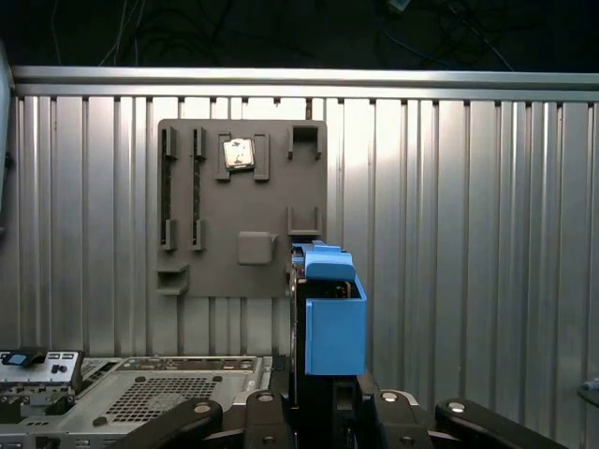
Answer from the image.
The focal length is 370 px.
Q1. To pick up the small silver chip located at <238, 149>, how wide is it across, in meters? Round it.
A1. Around 0.04m across.

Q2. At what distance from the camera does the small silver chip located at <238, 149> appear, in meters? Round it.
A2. It's roughly 0.44m from the lens.

